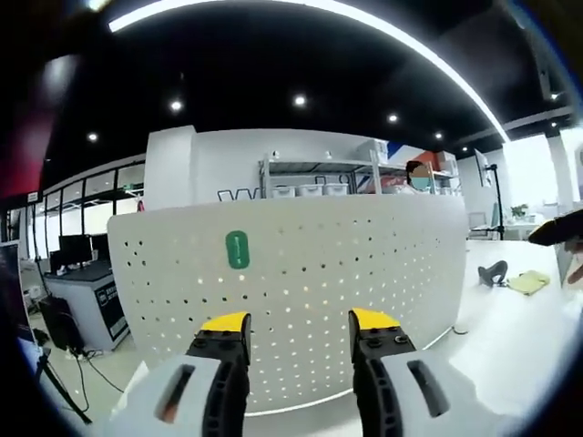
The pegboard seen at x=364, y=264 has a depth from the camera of 26.0cm.
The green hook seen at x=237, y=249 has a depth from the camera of 21.5cm.
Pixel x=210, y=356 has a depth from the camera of 5.9cm.
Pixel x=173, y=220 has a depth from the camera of 19.4cm.
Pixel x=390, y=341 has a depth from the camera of 6.7cm.
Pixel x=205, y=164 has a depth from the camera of 241.3cm.
